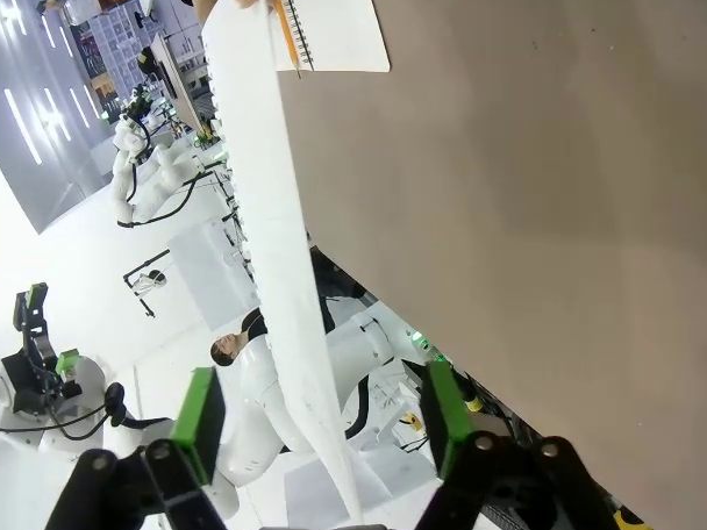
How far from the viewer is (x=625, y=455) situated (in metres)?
0.266

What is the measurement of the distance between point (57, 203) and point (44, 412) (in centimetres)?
469.2

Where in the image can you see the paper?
(280, 257)

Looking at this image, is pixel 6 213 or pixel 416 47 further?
pixel 6 213

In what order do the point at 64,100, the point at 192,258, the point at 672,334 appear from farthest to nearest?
the point at 64,100 → the point at 192,258 → the point at 672,334

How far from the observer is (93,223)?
3249mm

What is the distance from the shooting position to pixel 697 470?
19.2cm

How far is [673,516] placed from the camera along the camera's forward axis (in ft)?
0.738

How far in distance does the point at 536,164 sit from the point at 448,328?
0.912ft

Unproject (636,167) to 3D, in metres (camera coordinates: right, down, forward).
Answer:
(0.134, -0.047, 0.166)

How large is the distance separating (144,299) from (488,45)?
2.742 m

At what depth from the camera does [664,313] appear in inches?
7.33

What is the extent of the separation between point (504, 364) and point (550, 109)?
0.880 feet

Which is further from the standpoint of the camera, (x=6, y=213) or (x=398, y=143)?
(x=6, y=213)

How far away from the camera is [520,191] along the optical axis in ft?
0.828

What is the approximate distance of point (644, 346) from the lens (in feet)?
0.687

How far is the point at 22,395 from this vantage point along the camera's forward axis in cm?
38.4

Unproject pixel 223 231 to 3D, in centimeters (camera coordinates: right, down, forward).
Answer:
(-78.2, -20.3, 246.4)
